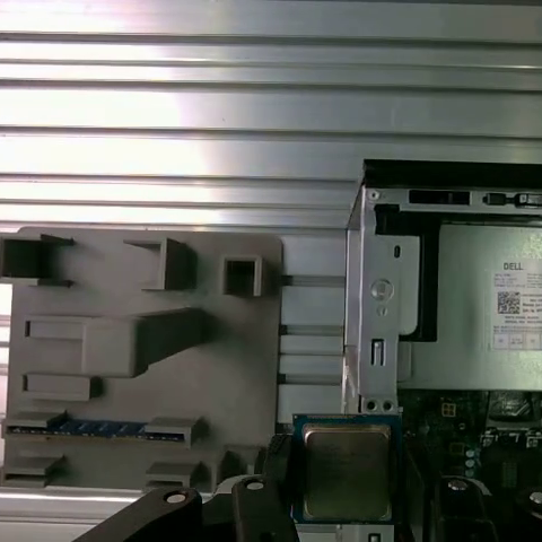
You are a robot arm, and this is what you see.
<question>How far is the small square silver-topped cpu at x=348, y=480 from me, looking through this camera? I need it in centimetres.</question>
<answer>approximately 14.6 centimetres</answer>
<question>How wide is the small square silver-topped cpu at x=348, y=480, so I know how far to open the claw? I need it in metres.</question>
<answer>approximately 0.028 metres</answer>
